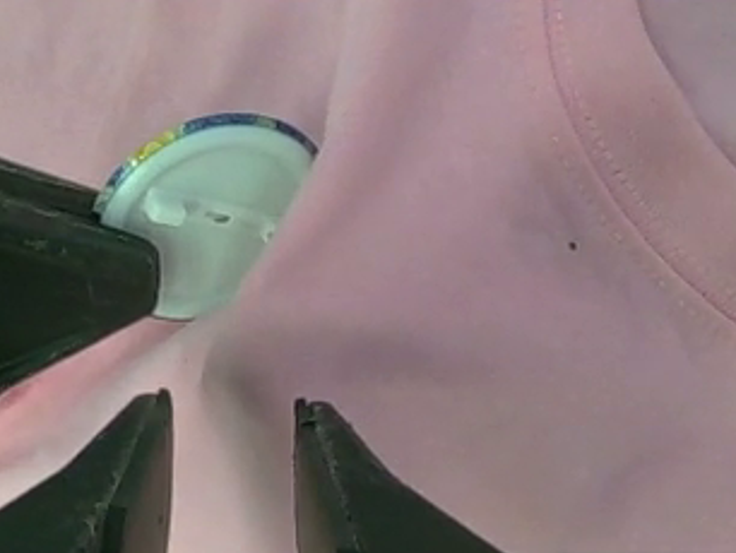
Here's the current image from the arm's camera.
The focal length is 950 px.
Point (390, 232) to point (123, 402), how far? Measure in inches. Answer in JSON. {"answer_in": 3.0}
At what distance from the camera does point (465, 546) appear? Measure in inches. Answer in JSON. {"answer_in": 3.5}
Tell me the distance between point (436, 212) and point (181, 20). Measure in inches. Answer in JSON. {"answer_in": 2.9}
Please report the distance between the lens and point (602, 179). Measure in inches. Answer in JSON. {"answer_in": 7.0}
